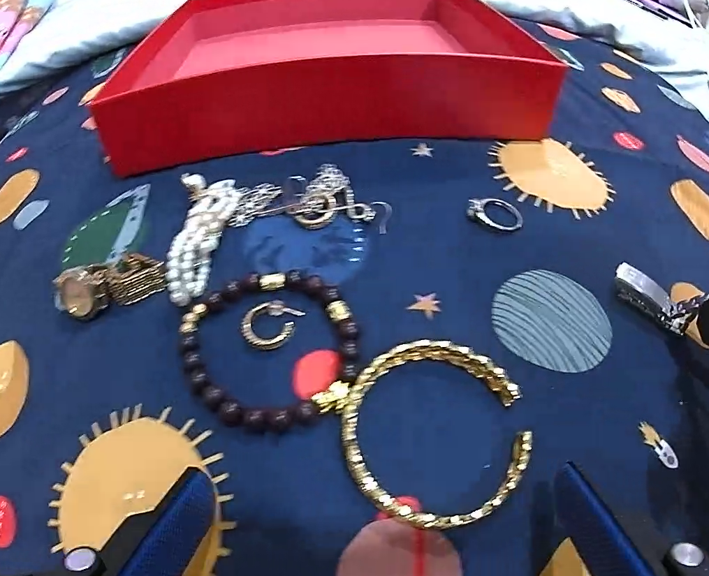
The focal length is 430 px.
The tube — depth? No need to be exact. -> not in this picture
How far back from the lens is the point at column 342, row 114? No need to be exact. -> 202 millimeters
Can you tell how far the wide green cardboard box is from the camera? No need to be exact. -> no wide green cardboard box in view
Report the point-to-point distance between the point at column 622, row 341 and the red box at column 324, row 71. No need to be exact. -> 172 millimeters
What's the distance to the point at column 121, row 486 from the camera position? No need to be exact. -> 113 millimeters
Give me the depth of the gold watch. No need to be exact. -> 153 millimeters
